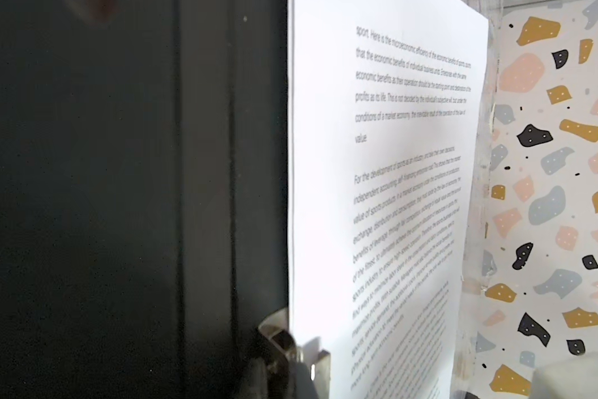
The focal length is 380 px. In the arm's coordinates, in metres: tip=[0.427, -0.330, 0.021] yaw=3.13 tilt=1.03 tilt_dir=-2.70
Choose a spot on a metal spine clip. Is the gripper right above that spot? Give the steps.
Metal spine clip: pixel (283, 342)
Where the gripper would land: (246, 375)
Gap right in the picture: about 0.008 m
Gap up in the picture: about 0.007 m
Picture right, in the arm's axes = (cos(yaw), sin(yaw)) = (cos(3.13), sin(3.13)) = (-1.000, 0.012)
Picture up, in the arm's axes = (-sin(yaw), cos(yaw)) = (-0.012, -1.000)
Move = gap right * picture right + gap up * picture up = 0.008 * (-1.000, 0.012) + 0.007 * (-0.012, -1.000) = (-0.008, -0.007) m
Target = tip + move = (0.427, -0.330) + (-0.008, -0.007) = (0.419, -0.337) m
Distance to move = sqrt((-0.008)^2 + (-0.007)^2) = 0.011 m
Lined up (within 0.02 m)? 0.011 < 0.02, so yes
